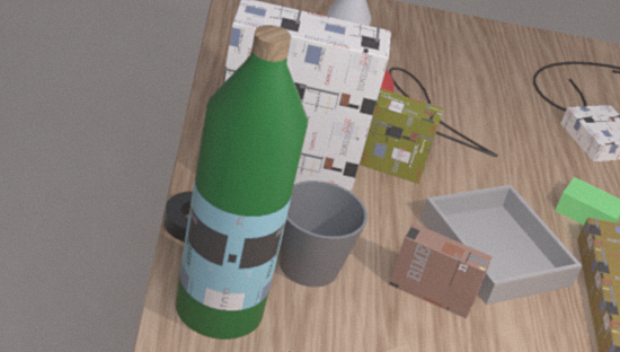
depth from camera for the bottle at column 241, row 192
About 3.0 feet

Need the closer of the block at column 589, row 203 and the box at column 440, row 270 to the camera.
The box

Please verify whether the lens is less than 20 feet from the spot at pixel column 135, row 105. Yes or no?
Yes

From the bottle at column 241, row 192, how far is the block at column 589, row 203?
About 1.7 feet

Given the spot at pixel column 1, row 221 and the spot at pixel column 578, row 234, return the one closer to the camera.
The spot at pixel column 578, row 234

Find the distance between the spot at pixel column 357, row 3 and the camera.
About 4.4 feet

